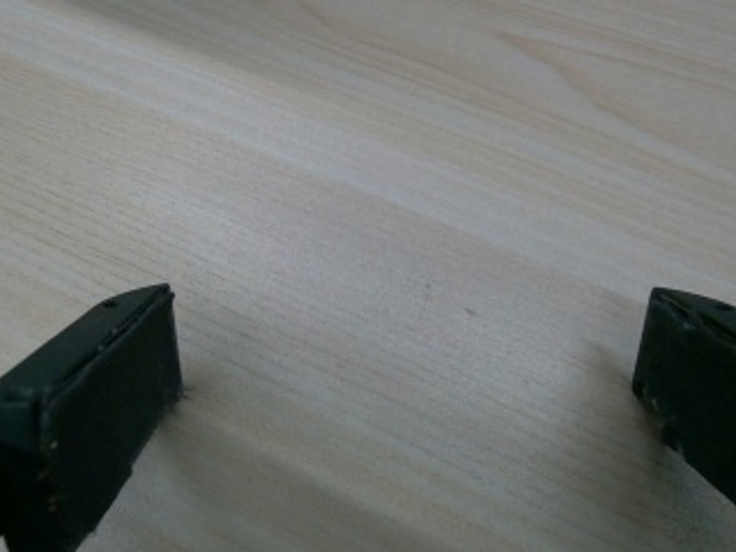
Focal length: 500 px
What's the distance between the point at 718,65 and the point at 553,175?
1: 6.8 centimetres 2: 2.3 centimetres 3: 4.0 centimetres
1
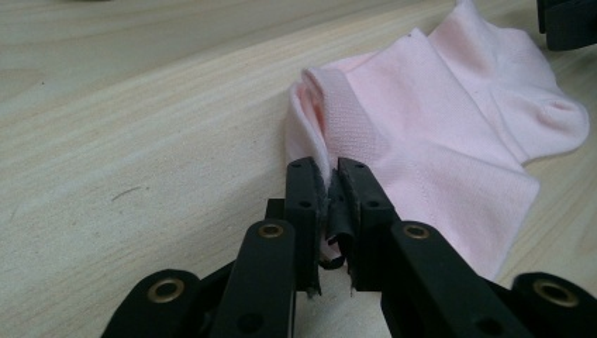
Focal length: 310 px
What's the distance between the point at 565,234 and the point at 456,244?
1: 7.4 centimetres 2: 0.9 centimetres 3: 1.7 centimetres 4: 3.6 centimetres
1
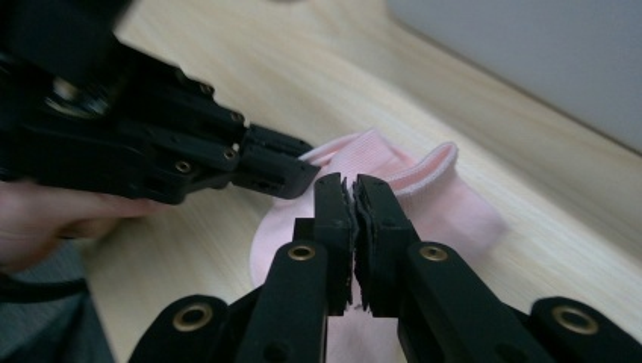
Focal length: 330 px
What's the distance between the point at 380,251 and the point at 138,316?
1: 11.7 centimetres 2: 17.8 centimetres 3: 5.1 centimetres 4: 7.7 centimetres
2
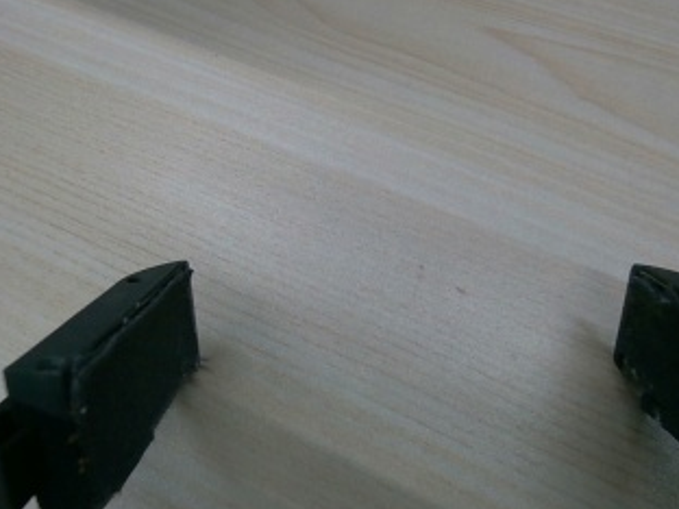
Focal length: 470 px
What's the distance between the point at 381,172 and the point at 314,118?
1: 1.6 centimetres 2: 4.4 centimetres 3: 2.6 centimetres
3
